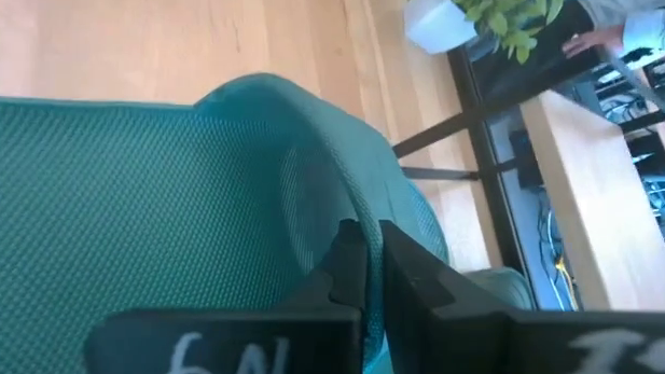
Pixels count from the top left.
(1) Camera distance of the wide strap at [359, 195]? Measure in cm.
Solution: The depth is 9.6 centimeters.
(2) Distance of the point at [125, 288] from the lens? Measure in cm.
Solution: Roughly 11.1 centimeters from the viewpoint.
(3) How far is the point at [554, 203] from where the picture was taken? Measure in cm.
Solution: Roughly 18.7 centimeters from the viewpoint.
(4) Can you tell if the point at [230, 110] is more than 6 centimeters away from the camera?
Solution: Yep
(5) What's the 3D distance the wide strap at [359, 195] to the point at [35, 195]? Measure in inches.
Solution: Somewhere around 3.7 inches.
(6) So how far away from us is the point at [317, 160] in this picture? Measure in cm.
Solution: Looks like 12.9 centimeters.
